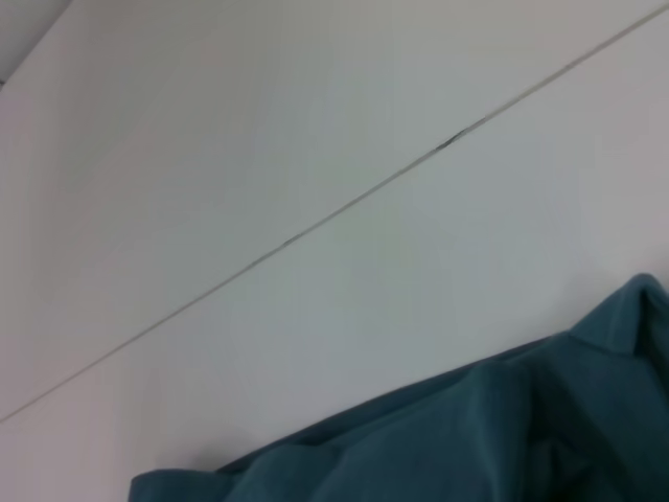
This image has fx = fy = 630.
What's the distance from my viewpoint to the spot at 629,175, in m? 0.244 m
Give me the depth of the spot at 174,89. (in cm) 56.3 cm
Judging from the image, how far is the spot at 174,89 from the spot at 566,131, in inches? 15.4 in
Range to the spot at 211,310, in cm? 40.2 cm
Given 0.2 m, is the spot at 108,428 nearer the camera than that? nope
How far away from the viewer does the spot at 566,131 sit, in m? 0.270 m
